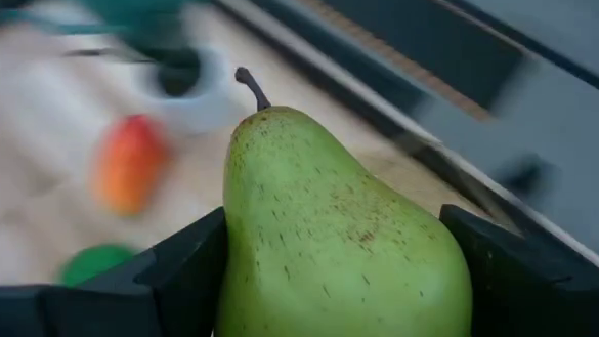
From where this photo was taken, how far away is the spot at (423, 234), in centimetres? ~7.7 cm
what is distance of the spot at (202, 225) to the camera
Measure in centimetres. ~9.0 cm
Distance of the spot at (295, 208) from the lens, in centimetres? ~8.1 cm
Farther one, the spot at (592, 118) or the spot at (125, 155)? The spot at (592, 118)
Estimate depth: the spot at (542, 72). Measure in centimetres. ~157.7 cm
